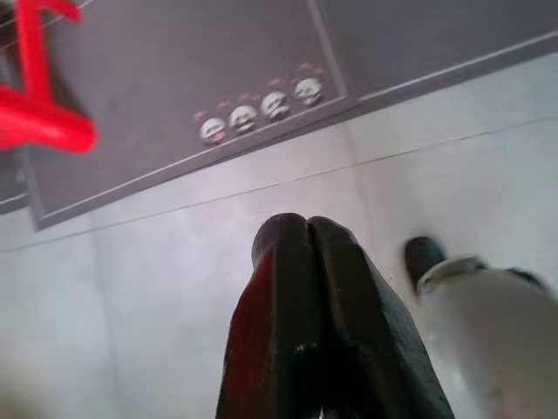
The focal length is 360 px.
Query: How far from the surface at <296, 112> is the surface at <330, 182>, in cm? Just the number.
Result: 14.1
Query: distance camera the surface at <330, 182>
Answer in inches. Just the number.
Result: 25.5
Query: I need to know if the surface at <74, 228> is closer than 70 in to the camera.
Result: Yes
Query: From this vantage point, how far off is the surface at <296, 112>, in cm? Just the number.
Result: 66.0
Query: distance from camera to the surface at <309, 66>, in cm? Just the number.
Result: 65.5
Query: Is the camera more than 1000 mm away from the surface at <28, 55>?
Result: No
